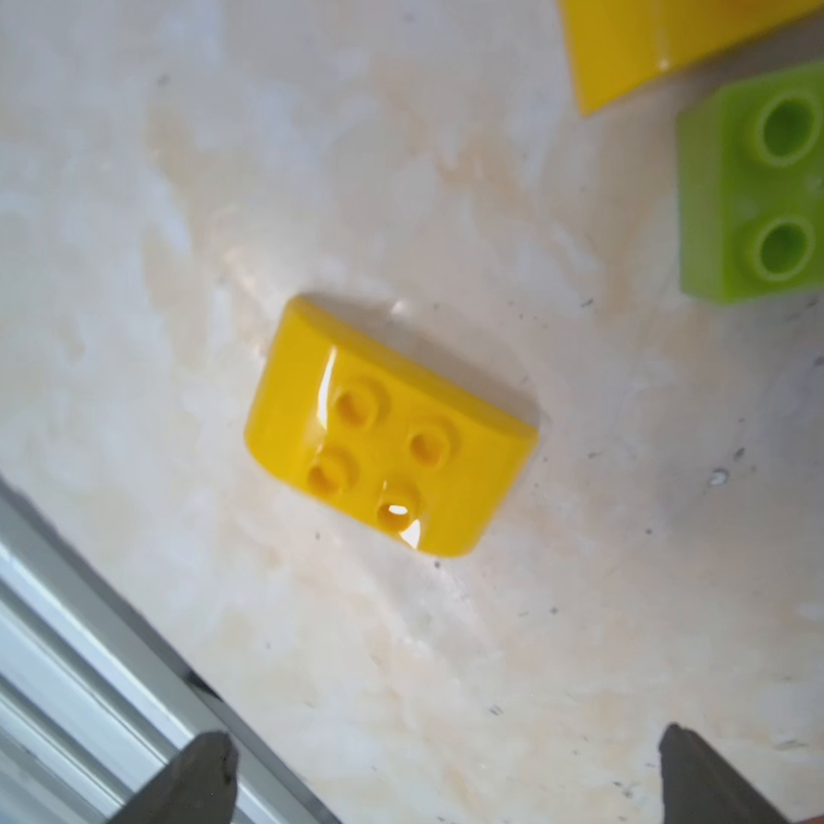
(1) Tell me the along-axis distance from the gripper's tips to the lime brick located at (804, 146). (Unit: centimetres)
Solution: 2.7 cm
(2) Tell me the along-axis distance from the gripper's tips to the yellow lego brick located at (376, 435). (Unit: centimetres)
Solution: 3.2 cm
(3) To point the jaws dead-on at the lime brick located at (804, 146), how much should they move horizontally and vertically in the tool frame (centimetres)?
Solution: 5.4 cm right / 9.3 cm up
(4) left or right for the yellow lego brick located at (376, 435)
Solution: Left
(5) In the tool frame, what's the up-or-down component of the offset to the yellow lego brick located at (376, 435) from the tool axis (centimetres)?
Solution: 4.5 cm up
